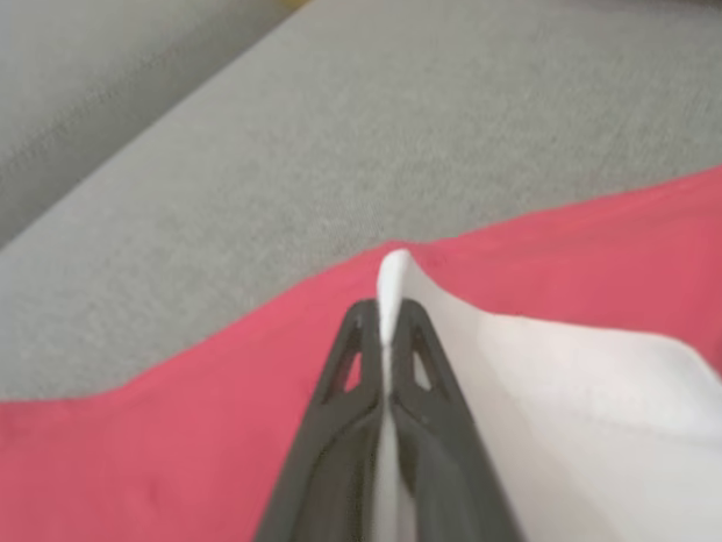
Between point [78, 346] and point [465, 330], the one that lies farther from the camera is point [78, 346].
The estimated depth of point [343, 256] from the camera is 18.4 centimeters.
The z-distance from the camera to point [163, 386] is 15.5 centimeters.
